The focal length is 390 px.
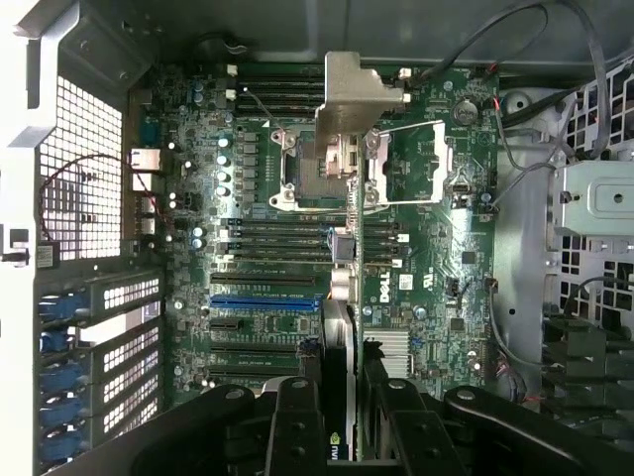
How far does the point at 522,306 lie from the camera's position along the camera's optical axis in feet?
1.147

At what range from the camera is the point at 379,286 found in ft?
1.108

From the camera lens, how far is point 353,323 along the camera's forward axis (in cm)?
14.4

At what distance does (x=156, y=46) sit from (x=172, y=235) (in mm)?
151

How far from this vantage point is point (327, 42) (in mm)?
305

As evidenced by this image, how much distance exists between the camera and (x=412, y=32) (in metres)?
0.283

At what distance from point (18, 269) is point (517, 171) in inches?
14.31

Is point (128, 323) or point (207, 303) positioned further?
point (207, 303)

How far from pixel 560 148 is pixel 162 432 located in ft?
1.238

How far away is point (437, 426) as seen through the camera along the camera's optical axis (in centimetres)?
8.4

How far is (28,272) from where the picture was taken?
194 mm

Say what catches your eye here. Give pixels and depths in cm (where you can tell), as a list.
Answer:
- CPU socket [327, 158]
- gpu [339, 347]: 13.6 cm

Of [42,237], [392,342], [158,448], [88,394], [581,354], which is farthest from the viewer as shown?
[392,342]

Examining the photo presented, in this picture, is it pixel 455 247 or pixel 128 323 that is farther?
pixel 455 247

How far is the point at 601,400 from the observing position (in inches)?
10.08

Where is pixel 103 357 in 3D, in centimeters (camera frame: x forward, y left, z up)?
(24.9, 13.7, -7.4)

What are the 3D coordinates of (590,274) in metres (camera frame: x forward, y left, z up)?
(0.306, -0.218, -0.025)
